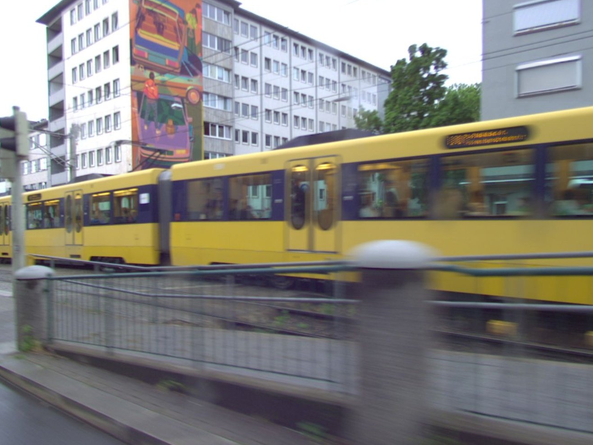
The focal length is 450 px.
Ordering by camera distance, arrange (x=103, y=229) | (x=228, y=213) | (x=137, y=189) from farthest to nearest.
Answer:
(x=103, y=229)
(x=137, y=189)
(x=228, y=213)

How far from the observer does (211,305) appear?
12253 mm

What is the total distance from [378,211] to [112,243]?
9959 millimetres

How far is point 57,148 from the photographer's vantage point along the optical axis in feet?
156

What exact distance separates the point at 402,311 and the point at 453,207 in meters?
2.42

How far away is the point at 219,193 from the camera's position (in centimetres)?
1472

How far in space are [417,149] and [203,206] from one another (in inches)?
259

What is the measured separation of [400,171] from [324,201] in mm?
2245

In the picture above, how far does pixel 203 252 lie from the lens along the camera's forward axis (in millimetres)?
12374

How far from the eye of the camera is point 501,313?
9.91m

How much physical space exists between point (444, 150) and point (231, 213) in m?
5.51

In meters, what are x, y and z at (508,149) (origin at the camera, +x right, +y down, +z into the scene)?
(3.53, -1.19, 8.01)

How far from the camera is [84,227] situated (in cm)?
1791

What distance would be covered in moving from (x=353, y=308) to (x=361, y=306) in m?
0.20

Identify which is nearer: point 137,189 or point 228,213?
point 228,213

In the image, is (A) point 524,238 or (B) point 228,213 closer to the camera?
(A) point 524,238

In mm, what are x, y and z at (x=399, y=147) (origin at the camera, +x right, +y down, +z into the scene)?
(1996, -1424, 9147)

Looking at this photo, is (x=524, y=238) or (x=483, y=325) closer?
(x=524, y=238)

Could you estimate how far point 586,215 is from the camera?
7.42 meters

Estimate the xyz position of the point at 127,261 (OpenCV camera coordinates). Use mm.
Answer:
(-5681, 1251, 14670)

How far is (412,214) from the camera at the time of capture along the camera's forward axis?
10970 millimetres

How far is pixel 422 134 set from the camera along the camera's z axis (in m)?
8.85

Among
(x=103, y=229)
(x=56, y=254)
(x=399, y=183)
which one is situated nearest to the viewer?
(x=399, y=183)
